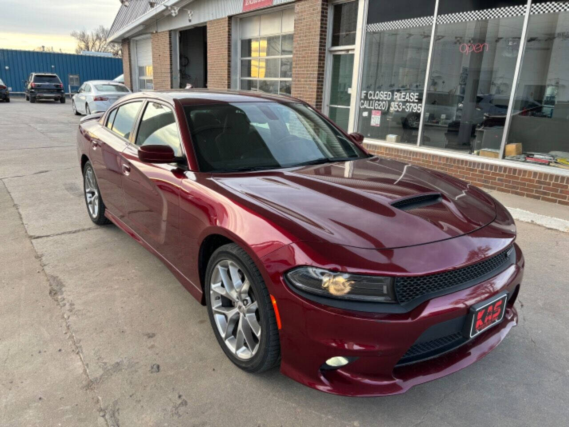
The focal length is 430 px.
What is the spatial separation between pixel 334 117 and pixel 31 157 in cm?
685

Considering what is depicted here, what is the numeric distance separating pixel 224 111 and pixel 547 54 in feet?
20.2

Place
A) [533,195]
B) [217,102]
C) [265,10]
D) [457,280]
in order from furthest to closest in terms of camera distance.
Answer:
[265,10] > [533,195] > [217,102] > [457,280]

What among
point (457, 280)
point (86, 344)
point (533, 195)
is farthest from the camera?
point (533, 195)

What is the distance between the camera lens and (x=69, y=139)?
12.4 meters

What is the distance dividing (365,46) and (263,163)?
6769 mm

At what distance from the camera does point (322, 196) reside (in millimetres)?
2494

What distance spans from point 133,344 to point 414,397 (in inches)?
71.0

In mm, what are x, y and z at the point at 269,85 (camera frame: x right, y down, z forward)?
(-423, -3643, 12164)

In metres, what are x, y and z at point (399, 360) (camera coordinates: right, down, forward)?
(0.55, 0.70, 2.04)

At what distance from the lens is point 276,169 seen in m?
3.06

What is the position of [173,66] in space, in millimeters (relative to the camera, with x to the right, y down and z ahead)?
(-4466, -5910, 17172)

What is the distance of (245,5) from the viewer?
11.8 metres

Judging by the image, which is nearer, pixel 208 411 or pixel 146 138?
pixel 208 411

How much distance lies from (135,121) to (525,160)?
578 centimetres

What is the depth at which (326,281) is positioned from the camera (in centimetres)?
200

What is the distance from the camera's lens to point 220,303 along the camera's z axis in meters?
2.72

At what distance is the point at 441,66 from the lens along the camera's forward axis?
25.2ft

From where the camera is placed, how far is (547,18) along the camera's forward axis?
642 centimetres

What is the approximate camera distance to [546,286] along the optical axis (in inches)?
148

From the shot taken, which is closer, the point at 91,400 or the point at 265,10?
the point at 91,400

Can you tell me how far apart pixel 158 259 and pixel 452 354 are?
231 cm
